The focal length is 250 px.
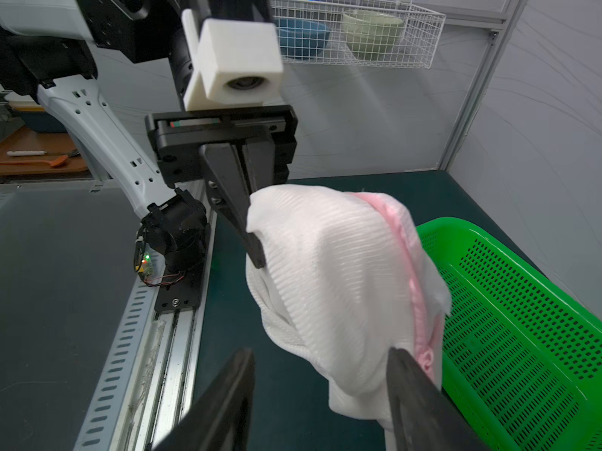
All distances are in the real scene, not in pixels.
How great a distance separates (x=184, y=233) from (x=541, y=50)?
0.825m

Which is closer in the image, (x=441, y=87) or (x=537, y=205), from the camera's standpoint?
(x=537, y=205)

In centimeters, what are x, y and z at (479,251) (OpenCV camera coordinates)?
(35.9, 4.9, 48.7)

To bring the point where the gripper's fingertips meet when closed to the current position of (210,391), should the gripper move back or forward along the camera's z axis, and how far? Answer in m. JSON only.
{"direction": "back", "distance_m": 0.022}

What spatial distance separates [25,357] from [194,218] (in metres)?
0.303

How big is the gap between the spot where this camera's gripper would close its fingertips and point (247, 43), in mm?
126

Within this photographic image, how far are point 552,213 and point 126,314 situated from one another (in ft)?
2.910

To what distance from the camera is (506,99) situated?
60.8 centimetres

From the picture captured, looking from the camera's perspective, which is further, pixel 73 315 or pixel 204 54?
pixel 73 315

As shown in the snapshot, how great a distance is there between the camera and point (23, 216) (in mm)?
623

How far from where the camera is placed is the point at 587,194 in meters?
0.468

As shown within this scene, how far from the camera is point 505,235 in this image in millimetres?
640

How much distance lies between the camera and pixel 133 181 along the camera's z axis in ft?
1.288

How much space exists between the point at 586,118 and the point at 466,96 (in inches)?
11.38

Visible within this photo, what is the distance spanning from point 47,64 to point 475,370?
0.736m

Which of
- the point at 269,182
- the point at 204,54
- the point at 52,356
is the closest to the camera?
the point at 204,54

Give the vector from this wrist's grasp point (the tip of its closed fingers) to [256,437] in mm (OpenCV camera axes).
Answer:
(-64, 214, 251)

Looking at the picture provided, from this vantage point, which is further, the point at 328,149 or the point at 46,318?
the point at 328,149

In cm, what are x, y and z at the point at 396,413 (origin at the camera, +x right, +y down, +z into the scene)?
(3.2, 5.9, 8.5)

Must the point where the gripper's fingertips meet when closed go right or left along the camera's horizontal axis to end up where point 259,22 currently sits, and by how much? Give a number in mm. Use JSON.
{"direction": "left", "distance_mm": 25}

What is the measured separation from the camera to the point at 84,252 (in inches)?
21.95

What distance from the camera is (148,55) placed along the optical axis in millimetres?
243

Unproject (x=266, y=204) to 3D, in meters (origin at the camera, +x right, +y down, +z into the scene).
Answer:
(-0.016, -0.010, 0.123)

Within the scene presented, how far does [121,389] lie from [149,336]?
72 millimetres

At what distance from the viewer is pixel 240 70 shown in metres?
0.107

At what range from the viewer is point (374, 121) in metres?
0.703

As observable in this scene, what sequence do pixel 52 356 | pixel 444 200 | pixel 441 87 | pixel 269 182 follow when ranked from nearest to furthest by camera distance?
pixel 269 182
pixel 52 356
pixel 441 87
pixel 444 200
